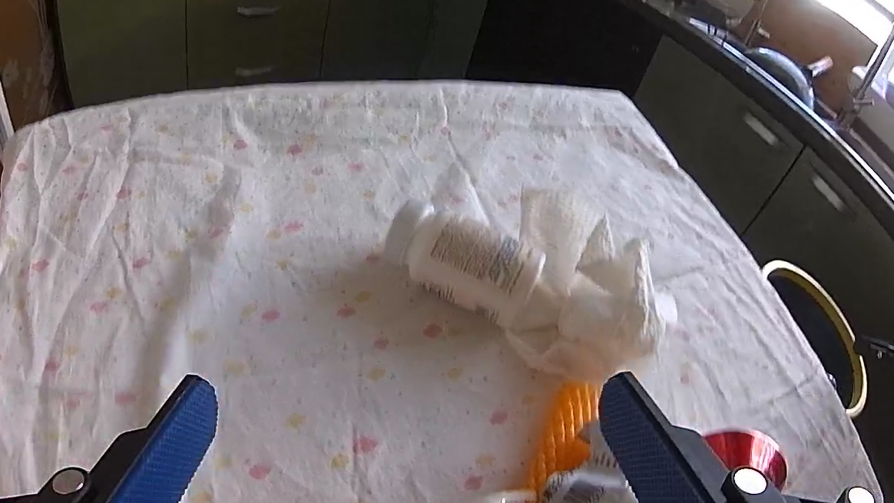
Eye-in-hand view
Question: Next: overall length of the white bottle at (476,267). Use inches. Format: JSON
Answer: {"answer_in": 3.3}

Question: Guess how far the white bottle at (476,267) is from the lens. Use inches. Format: JSON
Answer: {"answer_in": 9.6}

Question: The white bottle at (476,267): how wide? Use inches. Format: JSON
Answer: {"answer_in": 1.8}

Question: How far is the white flowered cloth from where the picture was taken? Use inches. Format: JSON
Answer: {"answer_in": 10.7}

